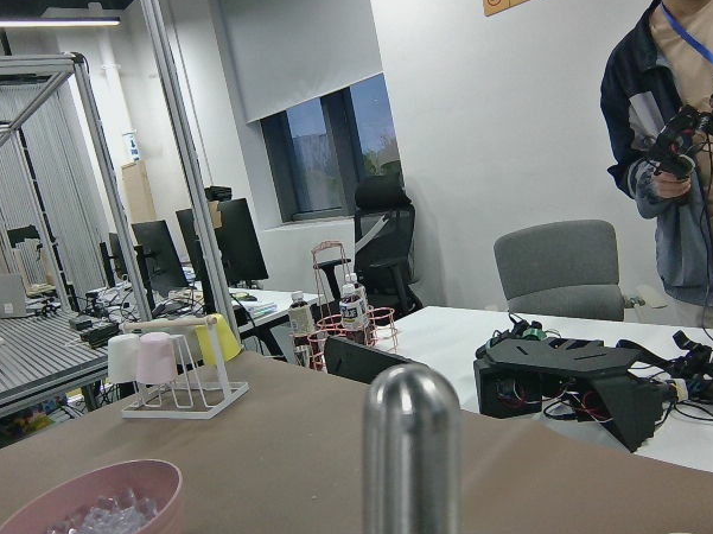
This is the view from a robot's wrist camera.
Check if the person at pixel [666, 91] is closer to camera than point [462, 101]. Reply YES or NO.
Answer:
YES.
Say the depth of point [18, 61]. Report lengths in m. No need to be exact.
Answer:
1.6 meters.
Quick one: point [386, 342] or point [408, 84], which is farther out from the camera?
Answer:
Point [408, 84].
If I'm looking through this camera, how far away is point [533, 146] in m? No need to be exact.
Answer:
2.6 meters.
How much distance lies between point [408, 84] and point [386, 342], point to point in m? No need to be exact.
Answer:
1.9 meters.
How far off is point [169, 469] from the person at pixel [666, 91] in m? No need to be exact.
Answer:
1.3 meters.
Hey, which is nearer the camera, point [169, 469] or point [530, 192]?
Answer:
Point [169, 469].
